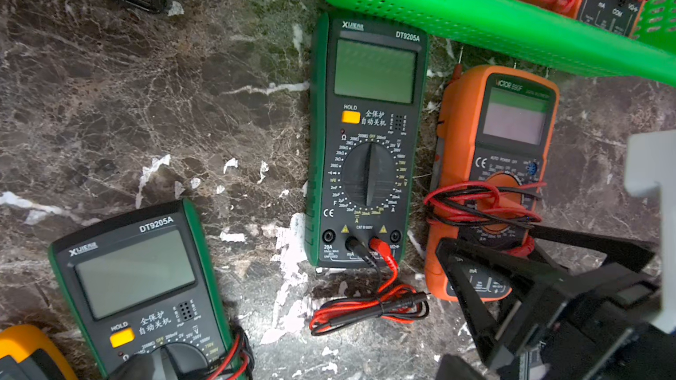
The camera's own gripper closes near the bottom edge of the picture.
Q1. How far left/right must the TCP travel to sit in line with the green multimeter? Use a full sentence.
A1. Lining my fingers up with the green multimeter takes a sideways move of 5.3 cm to the right.

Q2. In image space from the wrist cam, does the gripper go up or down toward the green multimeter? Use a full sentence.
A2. In the wrist camera image, pointing straight at the green multimeter requires the gripper to move up.

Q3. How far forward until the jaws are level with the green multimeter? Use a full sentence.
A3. For the fingertips to be even with the green multimeter, the arm must advance 14.9 cm.

